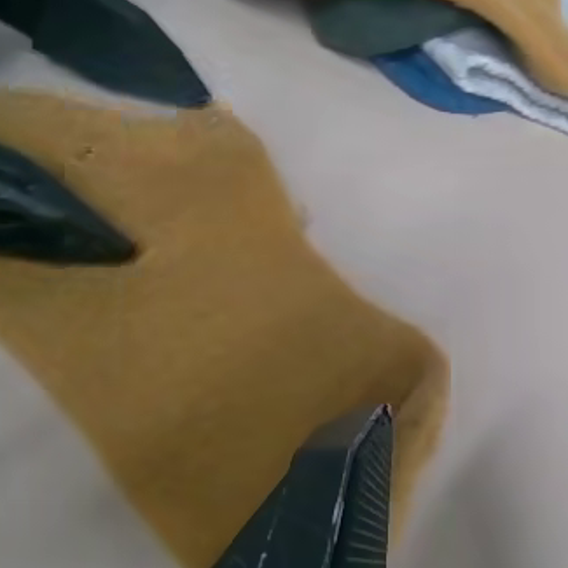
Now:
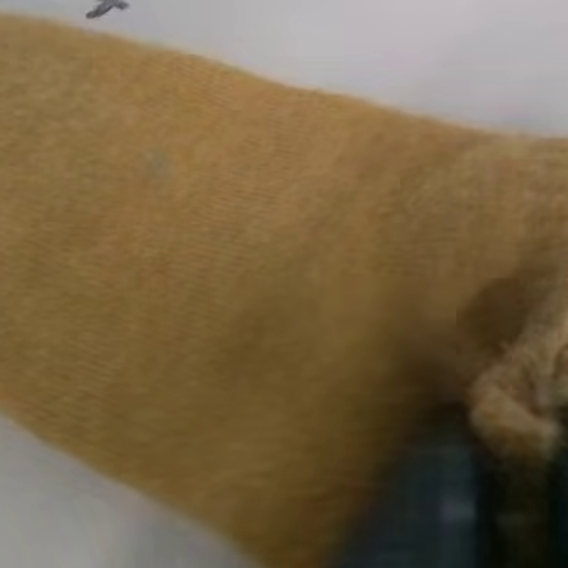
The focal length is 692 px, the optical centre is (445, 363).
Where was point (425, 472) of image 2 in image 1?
on the gripper
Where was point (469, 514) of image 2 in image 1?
on the gripper
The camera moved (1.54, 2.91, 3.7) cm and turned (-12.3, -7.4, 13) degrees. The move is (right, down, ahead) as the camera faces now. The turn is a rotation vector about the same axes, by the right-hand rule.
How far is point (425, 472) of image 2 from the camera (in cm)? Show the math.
Same point in image 1: it moves with the camera, so can't triangulate
Depth: about 7.3 cm
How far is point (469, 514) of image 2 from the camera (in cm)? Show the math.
Same point in image 1: it moves with the camera, so can't triangulate
Depth: about 6.7 cm
